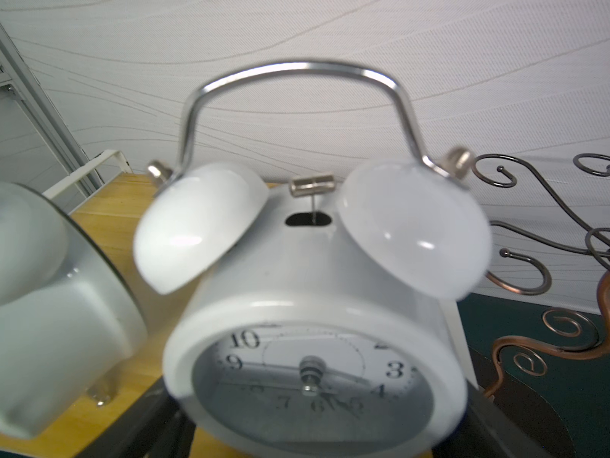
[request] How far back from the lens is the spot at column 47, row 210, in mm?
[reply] The camera is separated from the spot at column 47, row 210 by 83mm.
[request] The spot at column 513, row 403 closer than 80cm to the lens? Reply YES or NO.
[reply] YES
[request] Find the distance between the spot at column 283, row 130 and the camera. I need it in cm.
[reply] The spot at column 283, row 130 sits 39.4cm from the camera.
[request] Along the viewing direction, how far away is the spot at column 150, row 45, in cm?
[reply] The z-distance from the camera to the spot at column 150, row 45 is 35.5cm.
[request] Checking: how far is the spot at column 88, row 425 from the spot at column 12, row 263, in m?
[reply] The distance from the spot at column 88, row 425 to the spot at column 12, row 263 is 0.087m.
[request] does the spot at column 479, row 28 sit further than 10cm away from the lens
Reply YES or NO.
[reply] YES
